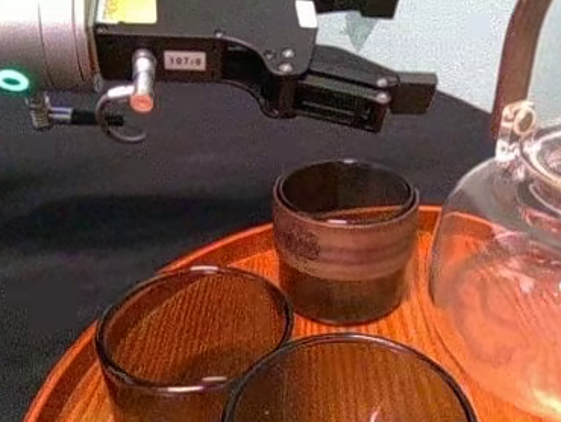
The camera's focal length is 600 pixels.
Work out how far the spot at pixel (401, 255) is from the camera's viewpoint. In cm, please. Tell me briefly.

The spot at pixel (401, 255) has a depth from the camera of 29.0 centimetres.

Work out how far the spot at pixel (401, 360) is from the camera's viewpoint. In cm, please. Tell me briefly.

The spot at pixel (401, 360) has a depth from the camera of 17.9 centimetres.

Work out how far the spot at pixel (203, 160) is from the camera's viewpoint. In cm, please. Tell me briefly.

The spot at pixel (203, 160) has a depth from the camera of 49.3 centimetres.

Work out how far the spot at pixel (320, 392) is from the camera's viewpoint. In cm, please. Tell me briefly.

The spot at pixel (320, 392) has a depth from the camera of 18.7 centimetres.

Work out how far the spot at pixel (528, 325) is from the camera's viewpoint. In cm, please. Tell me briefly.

The spot at pixel (528, 325) has a depth from the camera of 22.8 centimetres.

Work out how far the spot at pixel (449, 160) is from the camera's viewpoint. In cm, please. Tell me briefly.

The spot at pixel (449, 160) has a depth from the camera of 48.3 centimetres.

